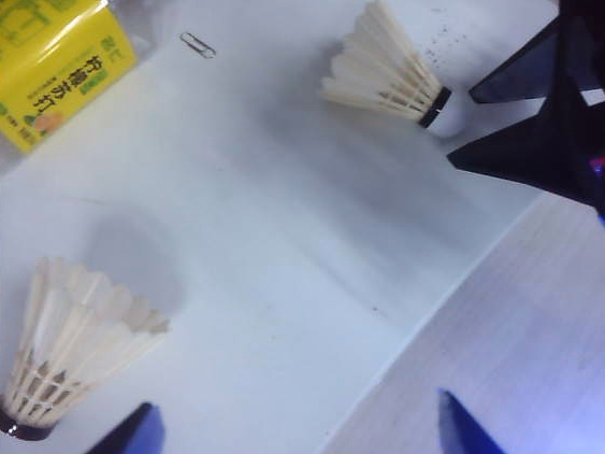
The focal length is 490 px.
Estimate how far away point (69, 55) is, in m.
0.257
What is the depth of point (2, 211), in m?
0.268
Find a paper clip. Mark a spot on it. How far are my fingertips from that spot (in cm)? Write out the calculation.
Where the fingertips would meet: at (297, 411), depth ≈ 9.5 cm
Paper clip: at (197, 43), depth ≈ 32.1 cm
Forward = object depth - fingertip depth = 32.1 - 9.5 = 22.6 cm
Right of the fingertips ≈ -8.8 cm
Down from the fingertips ≈ -15.1 cm
Distance = √(forward² + right² + down²) = √(22.6² + (-8.8)² + (-15.1)²) = 28.6 cm
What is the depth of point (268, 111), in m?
0.304
